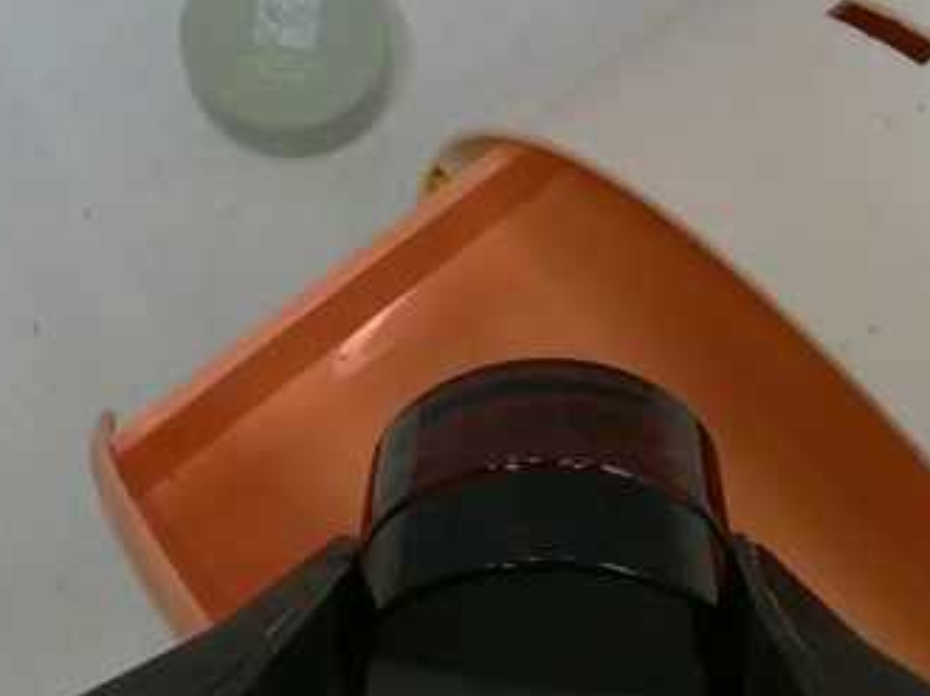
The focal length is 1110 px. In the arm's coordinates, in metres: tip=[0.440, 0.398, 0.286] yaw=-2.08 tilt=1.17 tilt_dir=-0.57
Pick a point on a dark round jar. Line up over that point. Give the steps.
Dark round jar: at (542, 570)
Spot straight below the gripper: (551, 567)
Error right in the picture: about -0.005 m
Error up in the picture: about -0.005 m
Picture right, in the arm's axes = (cos(yaw), sin(yaw)) = (cos(-2.08), sin(-2.08)) = (-0.487, -0.873)
Picture up, in the arm's axes = (-sin(yaw), cos(yaw)) = (0.873, -0.487)
Move = error right * picture right + error up * picture up = -0.005 * (-0.487, -0.873) + (-0.005) * (0.873, -0.487) = (-0.002, 0.007) m
Target = tip + move = (0.440, 0.398) + (-0.002, 0.007) = (0.438, 0.405) m
Length of the move = sqrt((-0.002)^2 + 0.007^2) = 0.007 m
Lined up to begin with (within 0.02 m)? 0.007 < 0.02, so yes
